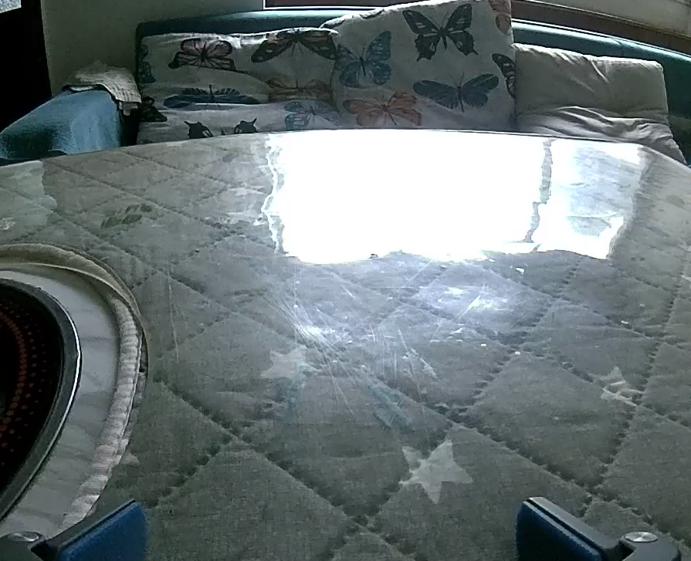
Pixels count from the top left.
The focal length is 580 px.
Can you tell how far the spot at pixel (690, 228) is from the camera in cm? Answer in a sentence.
The spot at pixel (690, 228) lies at roughly 36.0 centimeters from the camera.
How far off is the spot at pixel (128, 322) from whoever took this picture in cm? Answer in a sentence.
The picture puts the spot at pixel (128, 322) at a depth of 24.4 centimeters.
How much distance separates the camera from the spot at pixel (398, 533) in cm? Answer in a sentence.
The picture puts the spot at pixel (398, 533) at a depth of 15.1 centimeters.
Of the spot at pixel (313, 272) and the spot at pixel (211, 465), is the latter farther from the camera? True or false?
false
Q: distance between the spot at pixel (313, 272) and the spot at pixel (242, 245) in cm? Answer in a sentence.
The spot at pixel (313, 272) and the spot at pixel (242, 245) are 4.8 centimeters apart.
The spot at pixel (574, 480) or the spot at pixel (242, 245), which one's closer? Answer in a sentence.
Between the spot at pixel (242, 245) and the spot at pixel (574, 480), the lens is nearest to the spot at pixel (574, 480).
